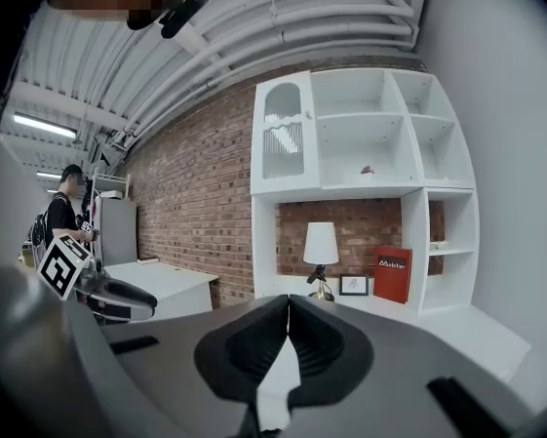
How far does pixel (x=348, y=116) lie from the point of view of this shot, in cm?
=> Looks like 51.1 cm.
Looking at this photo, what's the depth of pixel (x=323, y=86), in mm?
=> About 642 mm.
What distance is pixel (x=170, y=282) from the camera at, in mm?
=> Around 938 mm.
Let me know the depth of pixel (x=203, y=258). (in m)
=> 1.204 m from the camera.
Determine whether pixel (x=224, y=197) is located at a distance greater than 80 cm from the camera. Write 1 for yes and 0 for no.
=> 1
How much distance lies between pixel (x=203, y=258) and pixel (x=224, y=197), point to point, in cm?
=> roughly 55.3 cm
